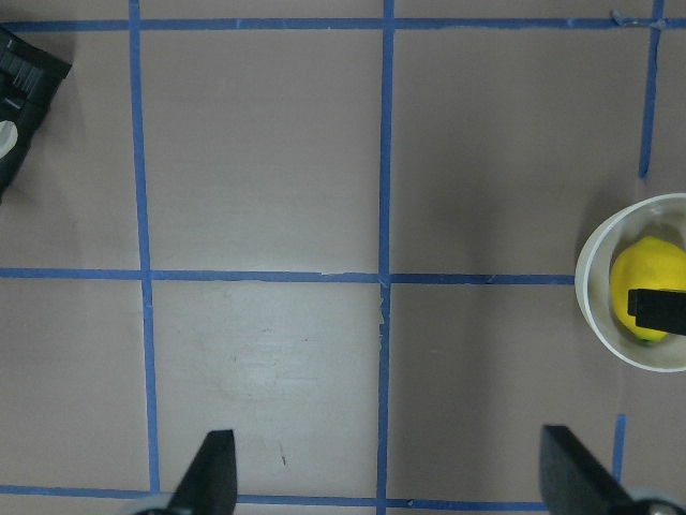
Question: How far is the point at (133, 182) from me, looking through this camera? Report lengths in inches. No need to be exact. Leave out the unit.
Answer: 19

Question: What distance separates the point at (146, 136) from the camera? Report lengths in inches. No need to be exact. Leave out the unit.
Answer: 19

Question: What depth does the camera see the point at (188, 280) at? Report lengths in inches. No need to be exact. Leave out the unit.
Answer: 20

Question: Camera-to-point at (169, 380) range? Report lengths in inches. No need to be exact. Leave out the unit.
Answer: 20

Question: How much distance separates the camera from the point at (419, 65)? Report lengths in inches. No need to be exact. Leave out the unit.
Answer: 18

Question: How far are the point at (419, 65) and the point at (258, 391) from each other? Report lengths in inches. No need to be exact. Leave out the unit.
Answer: 14

Question: At what distance from the camera does the point at (173, 175) appear? Report lengths in inches. No need to be exact. Leave out the unit.
Answer: 19

